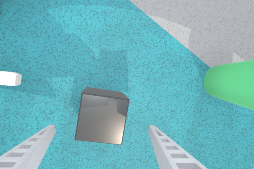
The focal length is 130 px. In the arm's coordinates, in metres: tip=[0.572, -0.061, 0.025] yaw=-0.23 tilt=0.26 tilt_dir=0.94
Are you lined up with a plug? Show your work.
Plug: at (3, 77)
Going straight down, the gripper lands at: (102, 127)
Error right in the image ~ -0.114 m
Error up in the image ~ 0.048 m
Image right, in the arm's axes = (cos(yaw), sin(yaw)) = (cos(-0.23), sin(-0.23)) = (0.974, -0.228)
Image up, in the arm's axes = (-sin(yaw), cos(yaw)) = (0.228, 0.974)
Move = error right * image right + error up * image up = -0.114 * (0.974, -0.228) + 0.048 * (0.228, 0.974) = (-0.100, 0.073) m
Target = tip + move = (0.572, -0.061) + (-0.100, 0.073) = (0.472, 0.012) m
Distance to move = sqrt((-0.100)**2 + 0.073**2) = 0.124 m
Lined up (within 0.02 m)? 0.124 >= 0.02, so no
